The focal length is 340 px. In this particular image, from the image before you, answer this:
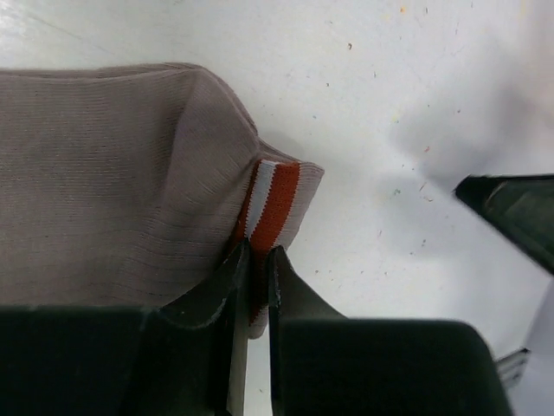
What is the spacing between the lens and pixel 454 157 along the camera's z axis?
0.26 meters

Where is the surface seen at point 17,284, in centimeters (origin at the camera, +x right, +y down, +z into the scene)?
(-9.1, 2.6, 11.8)

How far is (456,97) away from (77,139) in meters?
0.24

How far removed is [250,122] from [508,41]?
0.776 feet

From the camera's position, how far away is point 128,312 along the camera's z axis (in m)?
0.03

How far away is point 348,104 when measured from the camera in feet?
0.60

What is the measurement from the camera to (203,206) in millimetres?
146

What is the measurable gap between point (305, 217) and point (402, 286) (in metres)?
0.14

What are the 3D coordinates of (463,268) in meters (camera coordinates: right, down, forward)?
(0.188, 0.058, 0.336)

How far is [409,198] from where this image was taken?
0.795ft

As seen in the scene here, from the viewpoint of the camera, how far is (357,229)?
8.58 inches

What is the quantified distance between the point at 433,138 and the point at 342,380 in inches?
9.50

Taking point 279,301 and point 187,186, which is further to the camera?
point 187,186

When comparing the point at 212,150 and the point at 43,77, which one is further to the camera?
the point at 212,150

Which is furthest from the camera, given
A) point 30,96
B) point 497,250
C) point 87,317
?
point 497,250

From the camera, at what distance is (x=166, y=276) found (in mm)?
149

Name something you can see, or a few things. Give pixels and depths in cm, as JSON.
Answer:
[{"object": "red-white cuff", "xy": [274, 187], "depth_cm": 14.2}, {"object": "taupe sock", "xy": [113, 172], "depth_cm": 12.4}]

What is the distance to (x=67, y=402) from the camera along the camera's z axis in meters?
0.03
